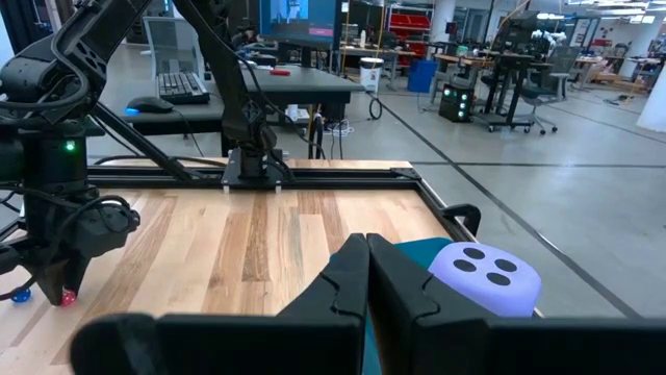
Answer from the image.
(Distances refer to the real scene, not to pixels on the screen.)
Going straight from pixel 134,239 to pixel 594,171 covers 4.17 m.
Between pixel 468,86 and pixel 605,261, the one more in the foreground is pixel 605,261.
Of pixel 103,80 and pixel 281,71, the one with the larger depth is pixel 281,71.
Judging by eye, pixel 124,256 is 0.50 m from the camera.
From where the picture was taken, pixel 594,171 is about 3.43 m away.
